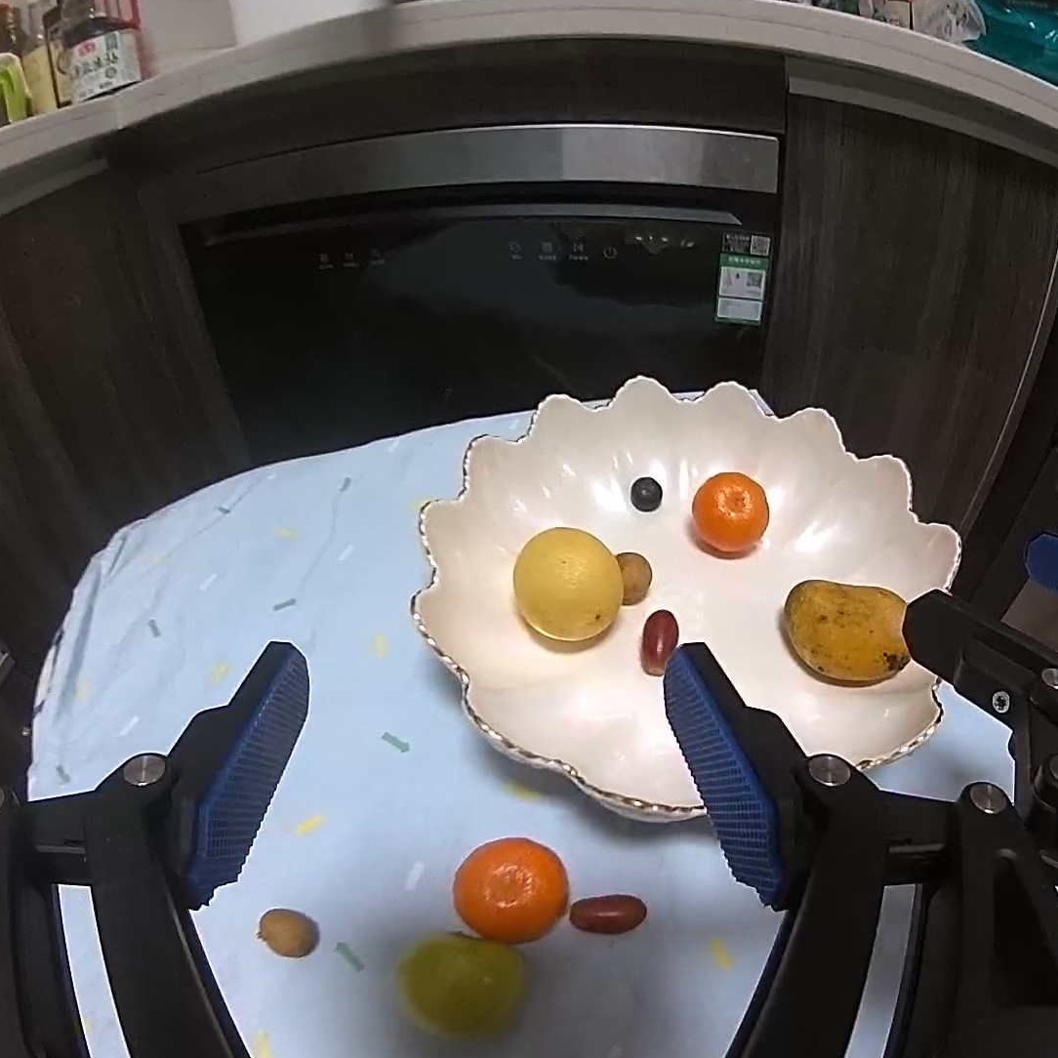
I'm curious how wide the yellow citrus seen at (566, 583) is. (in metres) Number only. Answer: 0.055
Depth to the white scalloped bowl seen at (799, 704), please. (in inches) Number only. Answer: 10.2
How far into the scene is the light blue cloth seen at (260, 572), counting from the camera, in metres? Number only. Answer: 0.371
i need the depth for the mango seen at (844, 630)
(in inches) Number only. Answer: 9.8
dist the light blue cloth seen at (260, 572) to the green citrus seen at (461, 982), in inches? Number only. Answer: 11.1
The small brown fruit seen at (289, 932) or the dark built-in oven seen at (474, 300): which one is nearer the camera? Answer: small brown fruit
